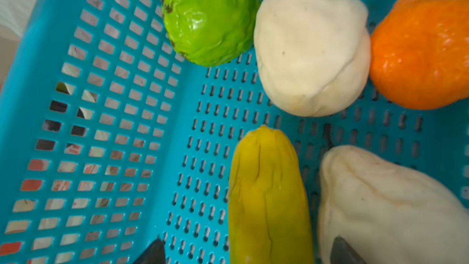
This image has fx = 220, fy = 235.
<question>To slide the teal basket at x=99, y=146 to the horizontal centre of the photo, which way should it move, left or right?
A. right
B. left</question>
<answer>A.</answer>
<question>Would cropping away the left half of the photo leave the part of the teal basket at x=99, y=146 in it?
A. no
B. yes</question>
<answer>A.</answer>
